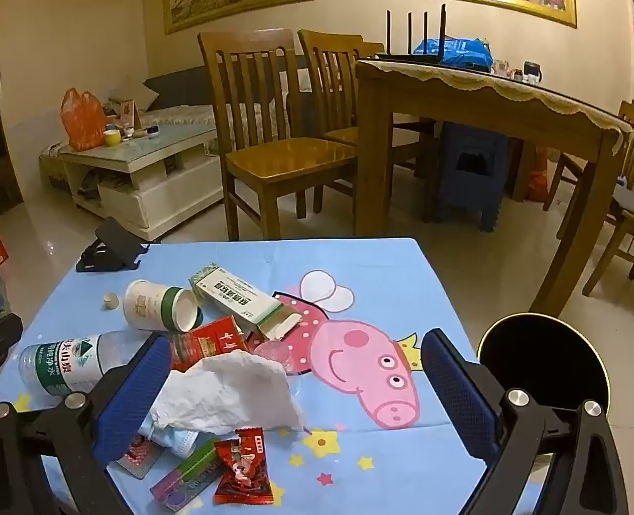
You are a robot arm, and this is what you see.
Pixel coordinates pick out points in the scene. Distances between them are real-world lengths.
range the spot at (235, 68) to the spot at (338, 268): 104.6 centimeters
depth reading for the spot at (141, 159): 116.5 centimeters
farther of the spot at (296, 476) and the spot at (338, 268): The spot at (338, 268)
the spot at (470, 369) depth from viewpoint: 8.1 centimeters
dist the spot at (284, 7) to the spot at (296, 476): 293.0 centimeters
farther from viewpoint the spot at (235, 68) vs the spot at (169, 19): The spot at (169, 19)
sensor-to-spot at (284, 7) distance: 199.2 centimeters
